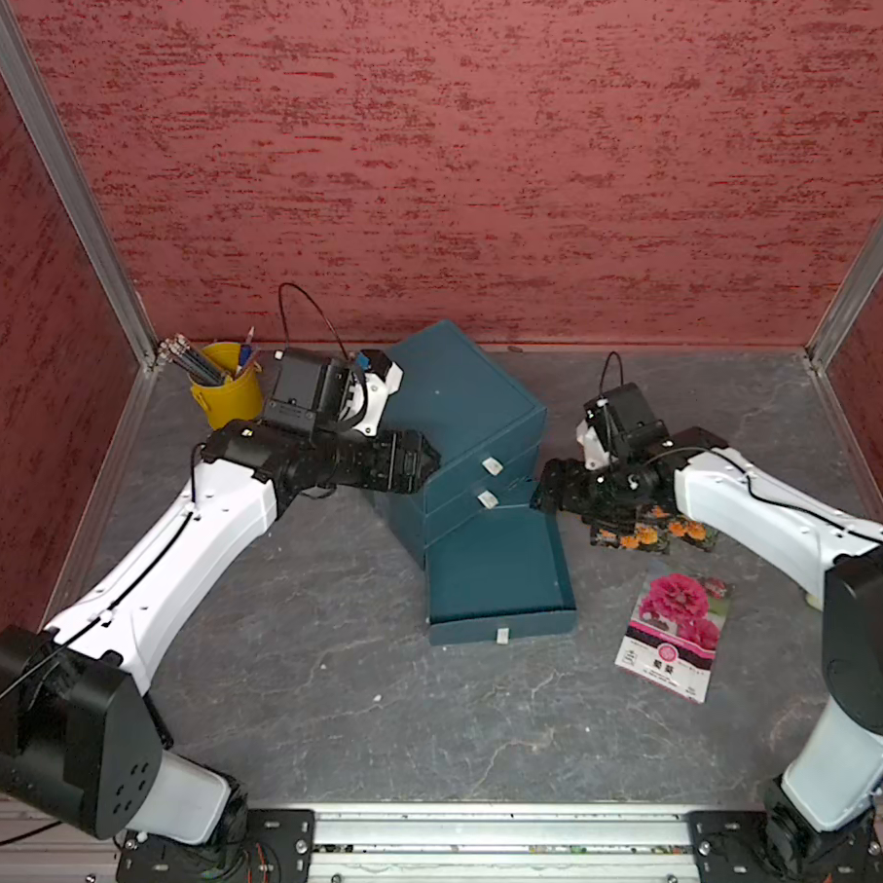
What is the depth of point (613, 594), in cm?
95.3
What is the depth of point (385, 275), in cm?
115.4
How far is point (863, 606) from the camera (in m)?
0.472
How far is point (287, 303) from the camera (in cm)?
120.4
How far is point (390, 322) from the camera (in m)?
1.238
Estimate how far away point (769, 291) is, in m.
1.187
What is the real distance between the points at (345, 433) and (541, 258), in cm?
54.1
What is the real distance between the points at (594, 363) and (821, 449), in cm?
38.2
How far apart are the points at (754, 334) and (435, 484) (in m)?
0.759
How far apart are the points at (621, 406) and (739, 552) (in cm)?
39.2
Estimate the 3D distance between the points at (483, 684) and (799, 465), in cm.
60.1
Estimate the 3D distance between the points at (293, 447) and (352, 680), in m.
0.420
